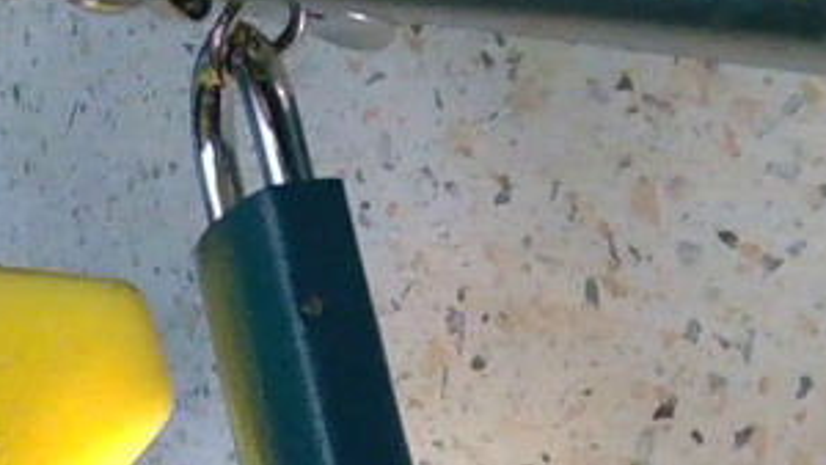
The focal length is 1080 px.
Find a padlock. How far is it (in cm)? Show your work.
Position in the image: (306, 389)
Edge pixels: (199, 272), (354, 235)
Span in the image = √((354 − 199)² + (272 − 235)²) = 159 px
Actual span ≈ 1.3 cm
Distance = focal length × actual span / span in the image = 1080 × 1.3 / 159 = 8.8 cm
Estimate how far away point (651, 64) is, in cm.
11.4
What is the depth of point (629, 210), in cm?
11.7
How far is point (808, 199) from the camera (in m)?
0.102
